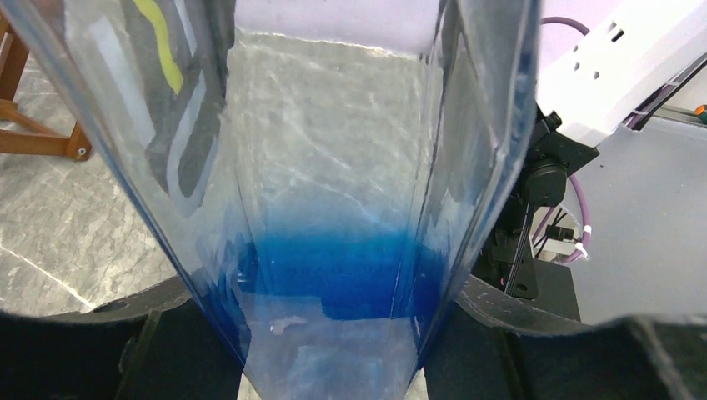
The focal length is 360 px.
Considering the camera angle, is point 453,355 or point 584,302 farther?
point 584,302

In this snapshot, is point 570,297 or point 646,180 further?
point 646,180

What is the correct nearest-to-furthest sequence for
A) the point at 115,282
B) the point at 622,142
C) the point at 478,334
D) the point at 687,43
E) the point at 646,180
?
1. the point at 478,334
2. the point at 687,43
3. the point at 115,282
4. the point at 646,180
5. the point at 622,142

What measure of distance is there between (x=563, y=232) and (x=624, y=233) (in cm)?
8.6

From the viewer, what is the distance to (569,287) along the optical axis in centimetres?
36.7

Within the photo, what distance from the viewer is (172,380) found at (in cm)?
7.2

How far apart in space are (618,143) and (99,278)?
2.226 ft

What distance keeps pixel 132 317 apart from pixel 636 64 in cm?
31.2

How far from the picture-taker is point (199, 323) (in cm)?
8.4

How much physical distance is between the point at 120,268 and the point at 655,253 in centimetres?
56.9

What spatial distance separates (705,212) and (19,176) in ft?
2.659

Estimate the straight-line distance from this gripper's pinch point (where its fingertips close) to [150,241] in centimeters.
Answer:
26.8

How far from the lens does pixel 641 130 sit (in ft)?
1.850

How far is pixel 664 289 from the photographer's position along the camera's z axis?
1.261ft

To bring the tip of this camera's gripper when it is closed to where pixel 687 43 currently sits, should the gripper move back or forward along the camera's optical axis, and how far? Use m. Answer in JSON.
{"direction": "forward", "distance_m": 0.080}

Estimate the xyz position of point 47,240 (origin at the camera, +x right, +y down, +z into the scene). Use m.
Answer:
(-0.280, 0.035, 0.326)

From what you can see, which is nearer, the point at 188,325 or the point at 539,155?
the point at 188,325

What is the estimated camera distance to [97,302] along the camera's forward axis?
0.299 meters

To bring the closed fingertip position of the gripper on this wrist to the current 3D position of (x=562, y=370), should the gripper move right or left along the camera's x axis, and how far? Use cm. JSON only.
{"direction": "right", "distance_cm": 3.4}

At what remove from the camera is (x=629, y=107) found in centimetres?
26.3

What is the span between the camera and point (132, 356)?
5.9 centimetres

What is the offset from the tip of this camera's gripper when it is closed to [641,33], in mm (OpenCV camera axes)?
(198, -130, 88)

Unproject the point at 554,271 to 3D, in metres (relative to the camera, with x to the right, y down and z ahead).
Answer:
(0.213, 0.073, 0.376)

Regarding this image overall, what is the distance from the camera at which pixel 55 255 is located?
31.8 cm

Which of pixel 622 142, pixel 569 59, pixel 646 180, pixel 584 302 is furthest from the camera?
pixel 622 142

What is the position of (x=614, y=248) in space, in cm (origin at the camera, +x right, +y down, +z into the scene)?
(30.2, 5.4, 41.0)

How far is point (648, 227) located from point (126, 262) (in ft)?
1.908
